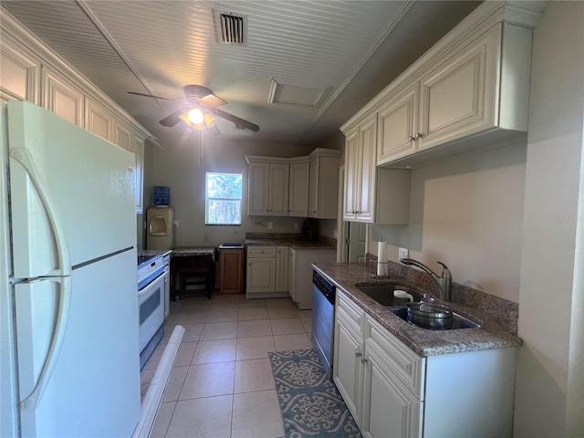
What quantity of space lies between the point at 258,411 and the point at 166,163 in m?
4.10

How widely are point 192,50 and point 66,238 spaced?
1732 mm

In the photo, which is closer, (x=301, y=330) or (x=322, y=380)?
(x=322, y=380)

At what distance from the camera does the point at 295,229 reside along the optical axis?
483 centimetres

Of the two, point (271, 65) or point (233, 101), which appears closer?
point (271, 65)

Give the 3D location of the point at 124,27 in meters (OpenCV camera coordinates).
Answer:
(-1.17, -1.33, 1.66)

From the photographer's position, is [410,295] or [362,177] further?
[362,177]

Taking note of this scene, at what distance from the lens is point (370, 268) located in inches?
96.3

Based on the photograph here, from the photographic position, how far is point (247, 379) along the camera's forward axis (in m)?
2.11

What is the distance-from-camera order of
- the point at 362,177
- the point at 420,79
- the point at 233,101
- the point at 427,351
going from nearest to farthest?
1. the point at 427,351
2. the point at 420,79
3. the point at 362,177
4. the point at 233,101

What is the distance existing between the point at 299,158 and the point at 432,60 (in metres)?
2.96

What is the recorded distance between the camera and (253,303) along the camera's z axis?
3.88 metres

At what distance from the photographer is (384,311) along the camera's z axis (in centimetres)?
139

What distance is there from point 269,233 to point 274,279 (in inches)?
40.1

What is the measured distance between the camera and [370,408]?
144 centimetres

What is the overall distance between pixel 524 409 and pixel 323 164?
3.34m

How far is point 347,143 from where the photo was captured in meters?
2.67

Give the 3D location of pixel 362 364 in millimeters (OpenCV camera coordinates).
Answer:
(453, 932, 1526)

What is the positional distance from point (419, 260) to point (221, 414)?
76.0 inches

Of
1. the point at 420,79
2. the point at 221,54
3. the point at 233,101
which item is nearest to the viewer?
the point at 420,79

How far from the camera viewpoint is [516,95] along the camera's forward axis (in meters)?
1.09

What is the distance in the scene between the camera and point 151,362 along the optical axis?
7.64 feet

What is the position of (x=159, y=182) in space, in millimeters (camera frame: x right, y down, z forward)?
(-2428, -659, 4359)
